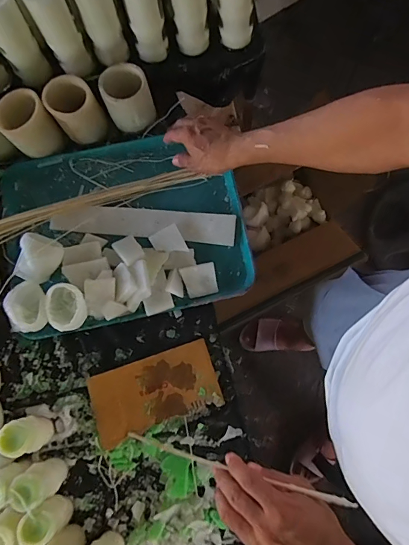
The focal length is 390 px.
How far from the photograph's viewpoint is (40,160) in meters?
0.793

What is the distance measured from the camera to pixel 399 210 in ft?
4.385

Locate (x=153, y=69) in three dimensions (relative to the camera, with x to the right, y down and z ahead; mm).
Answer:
(-107, -424, 789)

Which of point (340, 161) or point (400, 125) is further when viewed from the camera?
point (340, 161)

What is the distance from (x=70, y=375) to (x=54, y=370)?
0.033 m

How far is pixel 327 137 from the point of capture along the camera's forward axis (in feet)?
1.524

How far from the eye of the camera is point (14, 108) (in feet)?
2.313

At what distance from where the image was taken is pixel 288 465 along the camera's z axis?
1328 mm

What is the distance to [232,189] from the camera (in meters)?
0.750

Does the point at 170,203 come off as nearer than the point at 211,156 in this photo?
No

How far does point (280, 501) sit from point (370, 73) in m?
1.961

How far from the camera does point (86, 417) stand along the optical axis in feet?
2.338

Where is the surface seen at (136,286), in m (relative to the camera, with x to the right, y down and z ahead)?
(-0.121, 0.023, 0.697)

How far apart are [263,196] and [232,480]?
0.781 metres

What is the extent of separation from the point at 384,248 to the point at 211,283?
0.990 metres

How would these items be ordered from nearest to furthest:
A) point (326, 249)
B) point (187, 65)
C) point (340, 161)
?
point (340, 161), point (187, 65), point (326, 249)

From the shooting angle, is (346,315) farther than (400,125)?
Yes

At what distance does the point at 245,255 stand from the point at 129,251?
0.216 m

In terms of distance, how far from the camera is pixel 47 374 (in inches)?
28.88

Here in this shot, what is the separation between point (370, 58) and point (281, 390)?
157.0cm

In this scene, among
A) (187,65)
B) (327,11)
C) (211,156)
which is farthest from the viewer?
(327,11)

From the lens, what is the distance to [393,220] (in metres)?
1.367

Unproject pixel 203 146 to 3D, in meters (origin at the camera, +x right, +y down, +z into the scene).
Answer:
(-0.001, -0.191, 0.576)
